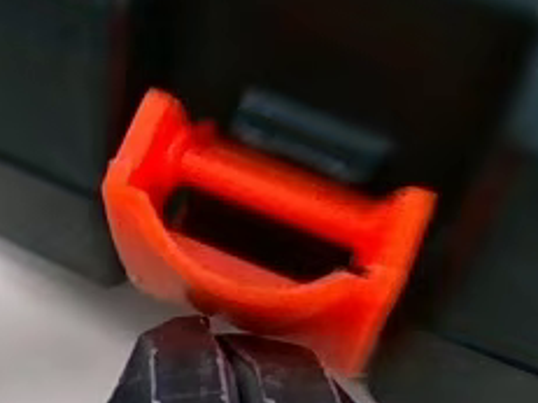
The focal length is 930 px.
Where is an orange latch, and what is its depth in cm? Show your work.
Position in the image: (171, 166)
Edges: (111, 170), (401, 287)
Apparent span = sqrt((401 - 111)^2 + (287 - 170)^2) = 313 px
True span: about 2.8 cm
Depth = focal length * true span / apparent span = 930 * 2.8 / 313 = 8.3 cm
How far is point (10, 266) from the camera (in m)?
0.13
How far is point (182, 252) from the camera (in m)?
0.09
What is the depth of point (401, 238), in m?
0.08
